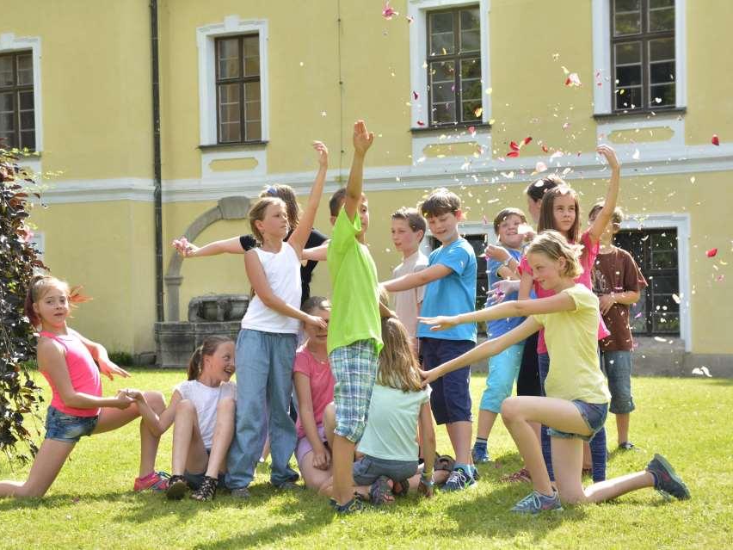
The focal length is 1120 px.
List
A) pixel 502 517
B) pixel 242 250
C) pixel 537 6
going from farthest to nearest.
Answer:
pixel 537 6, pixel 242 250, pixel 502 517

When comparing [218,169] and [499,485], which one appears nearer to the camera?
[499,485]

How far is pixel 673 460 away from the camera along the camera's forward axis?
7167mm

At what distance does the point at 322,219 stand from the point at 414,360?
36.6 ft

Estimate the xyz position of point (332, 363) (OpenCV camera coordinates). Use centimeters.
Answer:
(-18, 46, 581)

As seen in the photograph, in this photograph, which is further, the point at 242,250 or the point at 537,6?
the point at 537,6

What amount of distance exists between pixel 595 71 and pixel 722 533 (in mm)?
11093

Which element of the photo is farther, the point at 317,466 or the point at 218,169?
the point at 218,169

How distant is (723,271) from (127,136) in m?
9.29

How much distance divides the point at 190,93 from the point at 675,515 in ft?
46.1

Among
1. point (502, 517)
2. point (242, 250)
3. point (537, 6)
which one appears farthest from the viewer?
point (537, 6)

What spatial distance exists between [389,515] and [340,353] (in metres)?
0.85

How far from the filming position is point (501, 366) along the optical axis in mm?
7417

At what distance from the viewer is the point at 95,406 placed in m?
6.37

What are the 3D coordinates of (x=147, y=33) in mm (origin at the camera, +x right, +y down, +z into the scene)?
(-3553, -3909, 18196)

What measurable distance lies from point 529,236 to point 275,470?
2184 mm

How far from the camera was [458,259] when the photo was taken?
22.2ft

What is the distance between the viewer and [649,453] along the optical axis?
7506 mm

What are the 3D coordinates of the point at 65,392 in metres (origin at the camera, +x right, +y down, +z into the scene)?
(-1.70, 0.67, 6.35)

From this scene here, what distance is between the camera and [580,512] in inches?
219

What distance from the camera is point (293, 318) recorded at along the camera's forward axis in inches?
258

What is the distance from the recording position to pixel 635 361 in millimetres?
15056

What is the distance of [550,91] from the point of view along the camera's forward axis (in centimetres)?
1565
